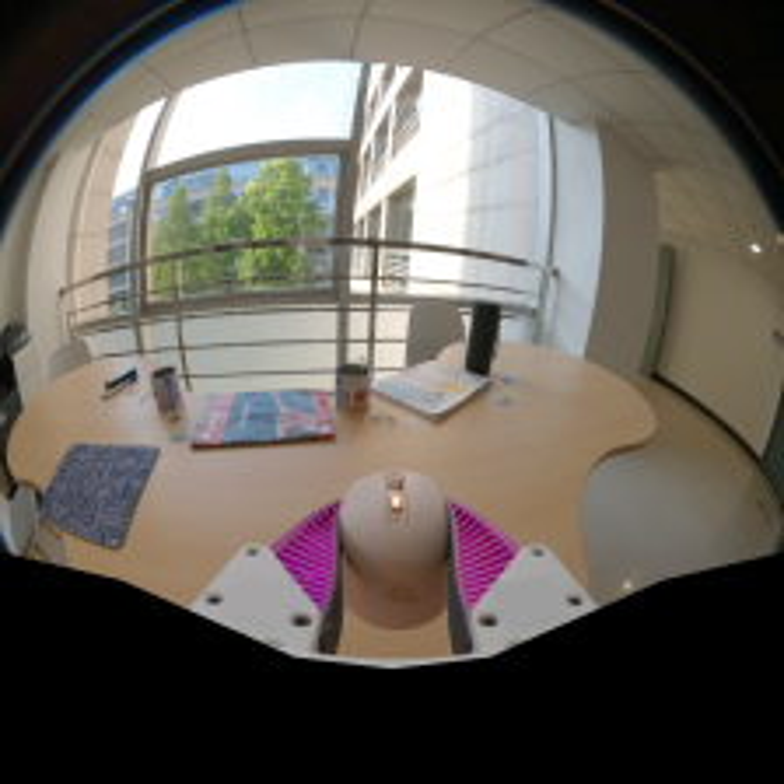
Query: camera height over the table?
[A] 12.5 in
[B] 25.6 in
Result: A
